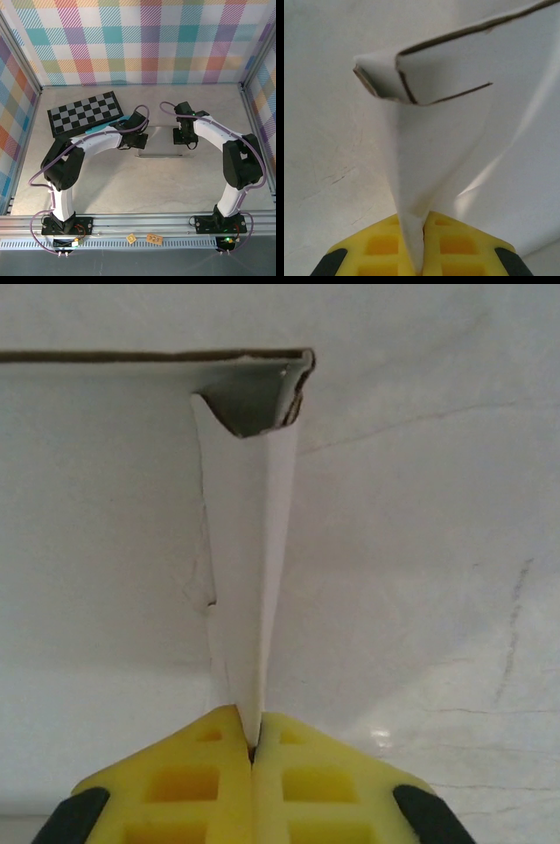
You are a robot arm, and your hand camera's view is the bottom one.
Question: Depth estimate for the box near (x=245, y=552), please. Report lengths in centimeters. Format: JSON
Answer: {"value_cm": 12.4}

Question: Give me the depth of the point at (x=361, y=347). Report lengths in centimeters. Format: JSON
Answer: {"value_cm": 12.3}

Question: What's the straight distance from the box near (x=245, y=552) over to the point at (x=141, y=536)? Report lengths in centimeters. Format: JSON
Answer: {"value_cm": 3.2}

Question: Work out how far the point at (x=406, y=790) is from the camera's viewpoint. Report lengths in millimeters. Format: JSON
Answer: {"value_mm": 64}

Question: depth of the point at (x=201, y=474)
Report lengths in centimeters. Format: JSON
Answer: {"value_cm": 12.9}

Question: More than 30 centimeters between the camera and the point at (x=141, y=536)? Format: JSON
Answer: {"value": false}

